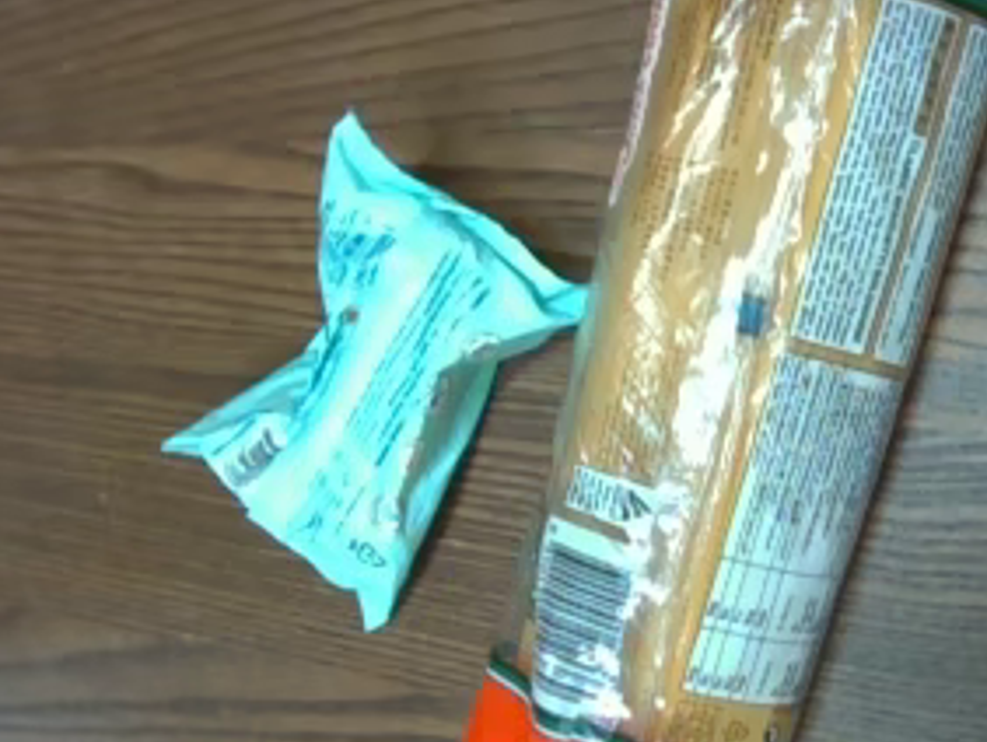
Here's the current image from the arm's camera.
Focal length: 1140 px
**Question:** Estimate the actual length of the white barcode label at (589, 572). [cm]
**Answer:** 4.3 cm

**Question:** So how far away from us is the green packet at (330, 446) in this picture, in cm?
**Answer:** 31.1 cm

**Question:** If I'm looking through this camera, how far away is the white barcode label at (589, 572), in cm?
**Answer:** 26.2 cm

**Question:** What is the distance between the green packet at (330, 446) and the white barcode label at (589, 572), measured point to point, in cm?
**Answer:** 9.2 cm

